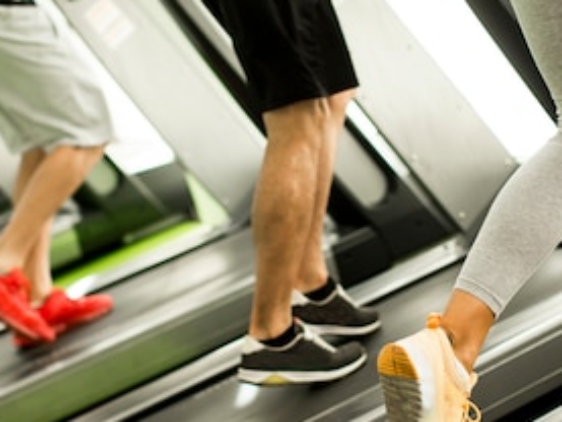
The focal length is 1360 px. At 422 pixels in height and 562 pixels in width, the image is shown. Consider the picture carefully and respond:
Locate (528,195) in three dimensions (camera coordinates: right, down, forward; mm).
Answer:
(329, -20, 1794)

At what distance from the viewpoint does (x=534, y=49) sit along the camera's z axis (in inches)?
72.4

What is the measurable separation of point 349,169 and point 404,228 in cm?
23

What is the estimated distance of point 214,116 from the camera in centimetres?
436

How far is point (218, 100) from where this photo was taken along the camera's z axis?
437cm

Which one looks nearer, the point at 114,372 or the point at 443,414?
the point at 443,414

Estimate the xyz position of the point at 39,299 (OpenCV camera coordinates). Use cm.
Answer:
(-68, 25, 386)

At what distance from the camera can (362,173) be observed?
3.89 meters

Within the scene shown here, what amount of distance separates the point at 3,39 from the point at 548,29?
2062 millimetres

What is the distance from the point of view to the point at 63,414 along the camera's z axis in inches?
135

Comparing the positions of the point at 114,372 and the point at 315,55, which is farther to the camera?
the point at 114,372

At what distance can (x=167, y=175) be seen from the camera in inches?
212

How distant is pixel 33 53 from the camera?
3.57 metres

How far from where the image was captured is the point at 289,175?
2.50 meters

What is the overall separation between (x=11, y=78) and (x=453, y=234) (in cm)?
129

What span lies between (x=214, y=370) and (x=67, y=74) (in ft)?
3.10

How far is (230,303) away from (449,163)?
0.69m

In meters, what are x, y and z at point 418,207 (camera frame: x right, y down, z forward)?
(0.40, -0.01, 3.91)

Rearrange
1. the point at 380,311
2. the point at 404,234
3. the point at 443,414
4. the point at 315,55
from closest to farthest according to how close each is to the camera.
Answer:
the point at 443,414, the point at 315,55, the point at 380,311, the point at 404,234

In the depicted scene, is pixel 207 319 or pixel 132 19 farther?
pixel 132 19

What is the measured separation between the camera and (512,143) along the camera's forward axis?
5.29m

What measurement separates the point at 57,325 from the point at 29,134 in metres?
0.55

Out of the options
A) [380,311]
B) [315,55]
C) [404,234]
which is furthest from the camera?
[404,234]
